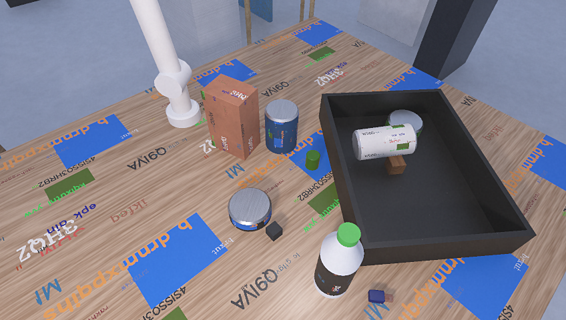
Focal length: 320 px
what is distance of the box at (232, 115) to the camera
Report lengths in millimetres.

634 mm

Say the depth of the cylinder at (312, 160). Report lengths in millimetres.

686 mm

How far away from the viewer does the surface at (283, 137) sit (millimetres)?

695 mm

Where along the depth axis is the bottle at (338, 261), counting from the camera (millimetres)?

438 mm

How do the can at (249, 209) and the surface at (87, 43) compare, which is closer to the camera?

the can at (249, 209)

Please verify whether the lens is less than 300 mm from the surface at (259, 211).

no

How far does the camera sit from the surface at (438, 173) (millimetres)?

712 mm

